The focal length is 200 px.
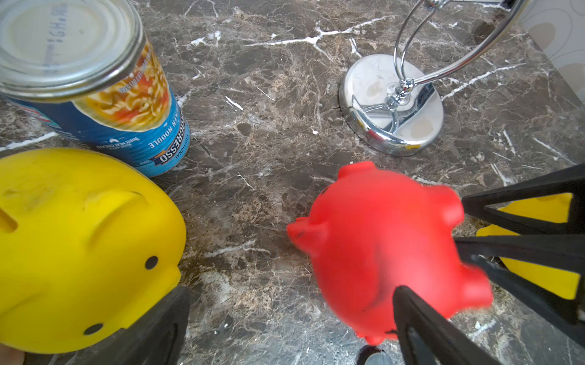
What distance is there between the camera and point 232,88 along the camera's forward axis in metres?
0.254

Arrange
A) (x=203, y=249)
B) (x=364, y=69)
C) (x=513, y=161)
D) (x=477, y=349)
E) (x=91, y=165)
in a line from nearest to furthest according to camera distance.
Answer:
(x=477, y=349), (x=91, y=165), (x=203, y=249), (x=364, y=69), (x=513, y=161)

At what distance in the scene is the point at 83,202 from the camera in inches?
3.67

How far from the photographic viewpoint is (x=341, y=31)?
1.073ft

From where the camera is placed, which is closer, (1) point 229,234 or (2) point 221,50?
(1) point 229,234

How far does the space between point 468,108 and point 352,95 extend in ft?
0.691

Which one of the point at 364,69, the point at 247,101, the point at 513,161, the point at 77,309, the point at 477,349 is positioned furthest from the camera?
the point at 513,161

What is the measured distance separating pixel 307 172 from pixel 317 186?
19mm

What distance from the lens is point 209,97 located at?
0.244 m

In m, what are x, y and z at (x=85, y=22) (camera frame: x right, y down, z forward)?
(-0.118, -0.086, 0.118)

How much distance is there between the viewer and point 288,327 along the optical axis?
183mm

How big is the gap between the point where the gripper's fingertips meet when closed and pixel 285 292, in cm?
10.7

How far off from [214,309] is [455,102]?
419 millimetres

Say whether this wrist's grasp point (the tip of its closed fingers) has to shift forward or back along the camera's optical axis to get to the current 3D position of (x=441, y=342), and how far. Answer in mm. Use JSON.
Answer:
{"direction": "back", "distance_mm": 29}

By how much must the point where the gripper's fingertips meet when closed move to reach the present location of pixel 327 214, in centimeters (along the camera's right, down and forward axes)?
(2.5, -3.0, 4.3)

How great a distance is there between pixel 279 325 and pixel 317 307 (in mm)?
38

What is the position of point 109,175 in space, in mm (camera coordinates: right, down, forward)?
(-103, -4, 116)

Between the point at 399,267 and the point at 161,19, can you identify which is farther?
the point at 161,19

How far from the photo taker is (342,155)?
0.252 metres

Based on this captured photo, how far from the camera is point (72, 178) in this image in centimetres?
10.5

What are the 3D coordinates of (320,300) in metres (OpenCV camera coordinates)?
(0.029, 0.105, 0.195)

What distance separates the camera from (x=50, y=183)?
10.0 centimetres

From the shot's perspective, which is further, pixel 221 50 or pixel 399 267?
pixel 221 50

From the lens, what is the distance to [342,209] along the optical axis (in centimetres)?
13.5

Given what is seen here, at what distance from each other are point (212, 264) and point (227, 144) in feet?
0.388

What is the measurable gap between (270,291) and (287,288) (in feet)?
0.055

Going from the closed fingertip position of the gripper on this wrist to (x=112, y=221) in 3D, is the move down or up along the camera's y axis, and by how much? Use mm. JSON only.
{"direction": "up", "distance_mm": 32}
